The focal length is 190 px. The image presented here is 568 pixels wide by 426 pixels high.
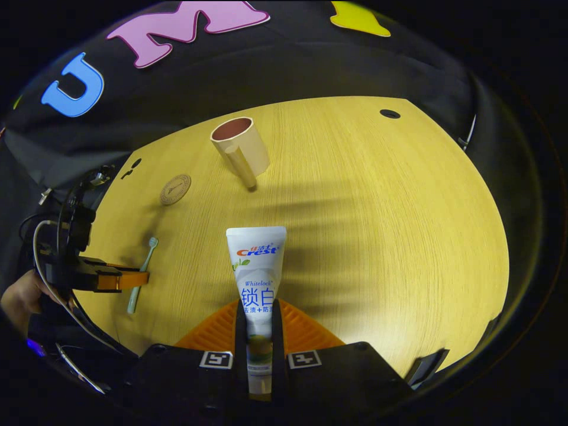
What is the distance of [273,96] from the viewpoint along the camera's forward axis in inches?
18.39

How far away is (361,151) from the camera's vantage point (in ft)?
1.078

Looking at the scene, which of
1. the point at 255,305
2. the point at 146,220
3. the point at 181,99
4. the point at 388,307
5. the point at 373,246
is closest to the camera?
the point at 255,305

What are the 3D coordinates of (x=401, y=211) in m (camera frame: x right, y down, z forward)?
(0.177, -0.004, 0.246)

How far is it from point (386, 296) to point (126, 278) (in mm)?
373

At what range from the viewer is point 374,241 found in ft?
0.764

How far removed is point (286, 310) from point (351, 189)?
0.230 m

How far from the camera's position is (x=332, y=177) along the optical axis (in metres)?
0.307

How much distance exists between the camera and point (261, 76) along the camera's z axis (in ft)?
1.258

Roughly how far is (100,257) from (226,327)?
534mm

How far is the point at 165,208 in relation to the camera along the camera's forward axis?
1.175ft

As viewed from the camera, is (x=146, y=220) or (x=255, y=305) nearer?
(x=255, y=305)

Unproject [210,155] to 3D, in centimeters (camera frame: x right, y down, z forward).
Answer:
(-17.6, -16.2, 42.6)

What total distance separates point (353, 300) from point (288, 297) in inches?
3.21

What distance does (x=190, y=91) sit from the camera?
0.396m

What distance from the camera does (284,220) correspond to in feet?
0.918

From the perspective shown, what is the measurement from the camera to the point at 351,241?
0.788 ft

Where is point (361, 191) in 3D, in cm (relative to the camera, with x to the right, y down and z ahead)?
(12.2, -3.8, 28.0)

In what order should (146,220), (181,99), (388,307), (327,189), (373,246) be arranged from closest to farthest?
(388,307) < (373,246) < (327,189) < (146,220) < (181,99)

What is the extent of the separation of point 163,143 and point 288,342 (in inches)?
30.02

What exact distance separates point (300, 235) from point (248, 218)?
0.294 feet

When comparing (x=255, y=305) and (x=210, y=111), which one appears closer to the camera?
(x=255, y=305)
